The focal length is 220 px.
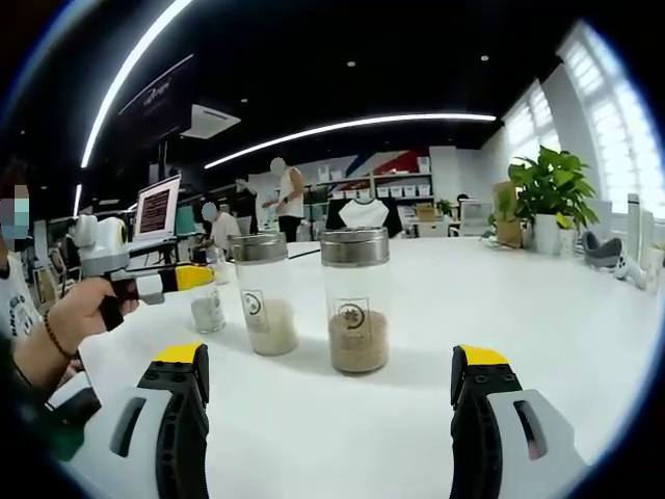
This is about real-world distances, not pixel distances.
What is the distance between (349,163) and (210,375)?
5.317 meters

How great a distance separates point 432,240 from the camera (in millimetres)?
961

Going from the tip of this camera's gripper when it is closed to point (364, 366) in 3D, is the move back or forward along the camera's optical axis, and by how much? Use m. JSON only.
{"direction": "forward", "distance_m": 0.033}

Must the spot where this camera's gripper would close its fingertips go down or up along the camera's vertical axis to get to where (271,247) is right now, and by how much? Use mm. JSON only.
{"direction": "up", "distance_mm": 57}

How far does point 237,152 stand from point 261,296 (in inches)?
180.92

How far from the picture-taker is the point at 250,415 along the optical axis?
0.117m

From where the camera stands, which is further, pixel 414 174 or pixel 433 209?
pixel 414 174

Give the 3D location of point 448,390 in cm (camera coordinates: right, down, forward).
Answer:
(9.0, 10.8, 12.4)

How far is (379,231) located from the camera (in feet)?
0.481

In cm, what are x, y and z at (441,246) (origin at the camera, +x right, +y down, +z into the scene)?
(42.7, -1.0, 77.2)

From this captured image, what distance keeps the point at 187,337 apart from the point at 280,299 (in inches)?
6.16

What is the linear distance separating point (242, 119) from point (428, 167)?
3.902 metres

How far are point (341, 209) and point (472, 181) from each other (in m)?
4.266

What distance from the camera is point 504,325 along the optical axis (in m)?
0.187

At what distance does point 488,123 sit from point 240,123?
184.10 inches

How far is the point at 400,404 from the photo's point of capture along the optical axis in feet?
0.400

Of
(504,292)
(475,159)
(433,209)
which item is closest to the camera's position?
(504,292)

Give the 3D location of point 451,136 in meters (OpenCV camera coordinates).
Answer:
(2.806, -2.617, 4.039)

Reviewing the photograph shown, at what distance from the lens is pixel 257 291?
18.8 centimetres

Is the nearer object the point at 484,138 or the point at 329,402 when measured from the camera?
the point at 329,402

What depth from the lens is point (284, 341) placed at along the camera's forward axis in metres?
0.201

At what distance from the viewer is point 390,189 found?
4726 mm

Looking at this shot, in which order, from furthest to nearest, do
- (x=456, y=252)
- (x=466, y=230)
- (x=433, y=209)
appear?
(x=433, y=209) → (x=466, y=230) → (x=456, y=252)

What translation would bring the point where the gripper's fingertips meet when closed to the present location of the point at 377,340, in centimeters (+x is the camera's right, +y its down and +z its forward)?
(2.6, 1.6, 3.2)

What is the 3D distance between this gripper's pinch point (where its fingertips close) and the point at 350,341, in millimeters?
34

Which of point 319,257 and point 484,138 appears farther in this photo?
point 484,138

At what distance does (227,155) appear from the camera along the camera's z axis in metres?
3.869
